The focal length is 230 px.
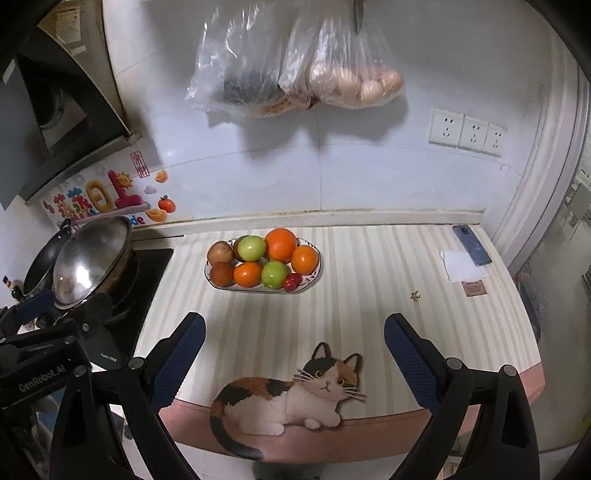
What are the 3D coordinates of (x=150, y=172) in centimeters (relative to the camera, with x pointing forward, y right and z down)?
(48.3, -37.2, -20.6)

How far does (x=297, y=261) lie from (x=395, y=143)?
0.33m

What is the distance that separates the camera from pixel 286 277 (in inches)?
17.82

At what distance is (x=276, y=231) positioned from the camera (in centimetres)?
48.9

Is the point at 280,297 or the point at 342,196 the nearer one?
the point at 280,297

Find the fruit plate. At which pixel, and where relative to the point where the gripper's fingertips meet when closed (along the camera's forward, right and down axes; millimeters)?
[310, 280], offset (335, 33, 23)

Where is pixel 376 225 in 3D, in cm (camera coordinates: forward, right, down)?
(58.0, 22.1, -6.8)

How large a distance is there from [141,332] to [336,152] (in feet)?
1.97

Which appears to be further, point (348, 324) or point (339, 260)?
point (339, 260)

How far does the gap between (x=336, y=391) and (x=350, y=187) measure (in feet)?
1.43

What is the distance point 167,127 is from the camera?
398mm

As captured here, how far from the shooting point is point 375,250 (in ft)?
1.72

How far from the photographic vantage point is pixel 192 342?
94mm

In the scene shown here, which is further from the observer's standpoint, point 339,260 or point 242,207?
point 242,207

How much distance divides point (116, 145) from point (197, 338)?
1.560 feet

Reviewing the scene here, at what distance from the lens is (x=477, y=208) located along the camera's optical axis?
51.9cm

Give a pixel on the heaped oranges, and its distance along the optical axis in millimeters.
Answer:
(281, 244), 472 millimeters

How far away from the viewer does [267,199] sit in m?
0.56

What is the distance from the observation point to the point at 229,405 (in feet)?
1.04
